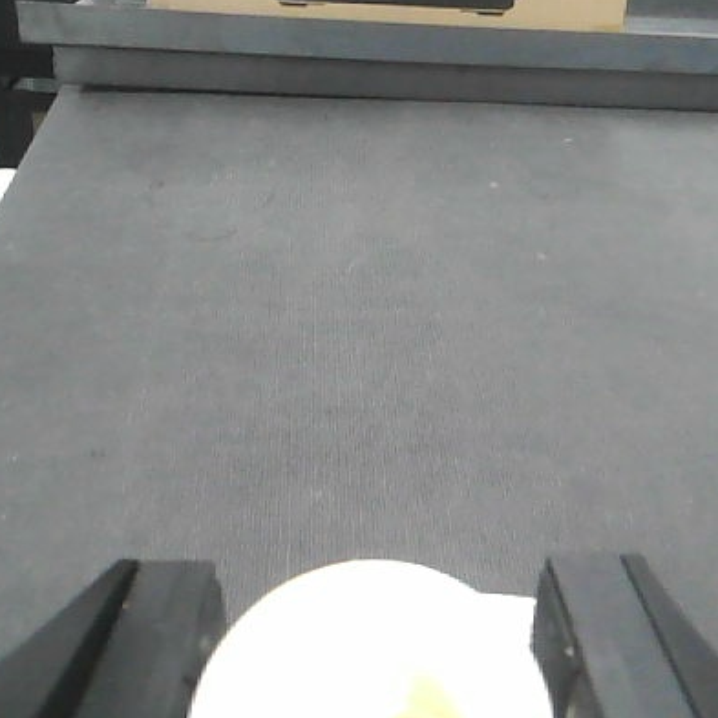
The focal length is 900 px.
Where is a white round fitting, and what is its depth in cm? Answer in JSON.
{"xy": [371, 700], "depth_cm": 12.4}
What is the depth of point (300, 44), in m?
0.858
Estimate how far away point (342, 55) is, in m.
0.865
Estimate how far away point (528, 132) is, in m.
0.865
